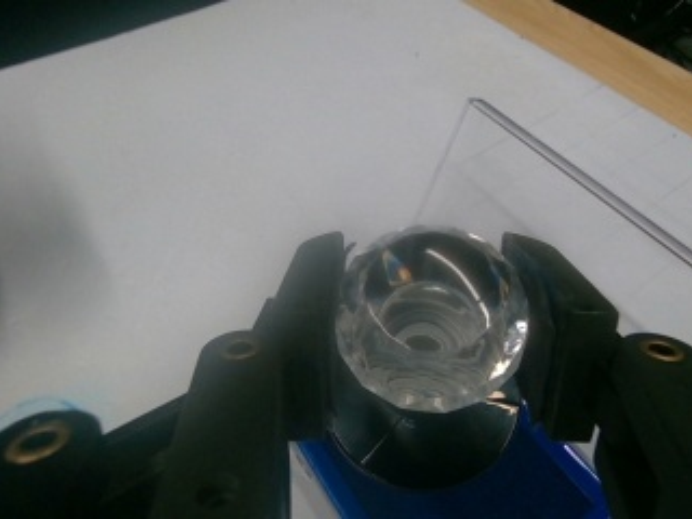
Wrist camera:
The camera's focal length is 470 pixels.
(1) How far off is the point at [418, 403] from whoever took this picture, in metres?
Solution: 0.079
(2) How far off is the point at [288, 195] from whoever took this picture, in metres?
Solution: 0.275
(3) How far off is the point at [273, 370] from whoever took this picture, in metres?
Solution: 0.068
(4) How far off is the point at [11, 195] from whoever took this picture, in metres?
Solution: 0.288
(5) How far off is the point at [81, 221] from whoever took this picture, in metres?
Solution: 0.272
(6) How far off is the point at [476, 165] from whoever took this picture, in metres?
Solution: 0.280
